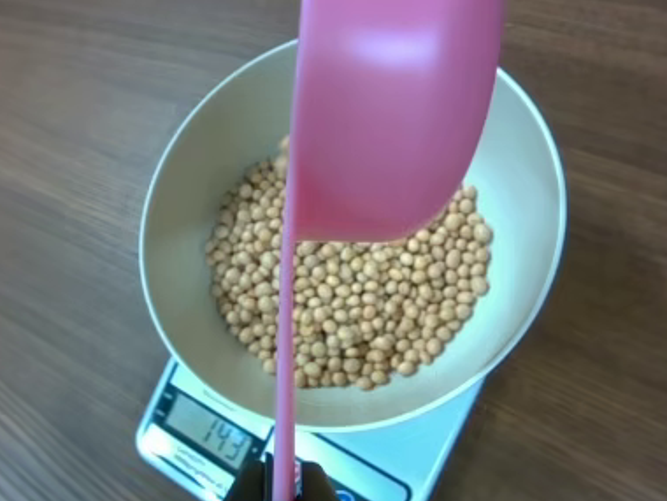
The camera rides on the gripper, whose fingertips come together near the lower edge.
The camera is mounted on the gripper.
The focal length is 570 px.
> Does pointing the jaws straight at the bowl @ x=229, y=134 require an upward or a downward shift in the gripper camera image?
Up.
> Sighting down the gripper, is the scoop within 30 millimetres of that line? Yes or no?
No.
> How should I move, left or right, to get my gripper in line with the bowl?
Left.
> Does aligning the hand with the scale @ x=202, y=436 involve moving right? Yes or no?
No.
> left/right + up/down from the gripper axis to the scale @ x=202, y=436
Left: 44 millimetres, then down: 130 millimetres.
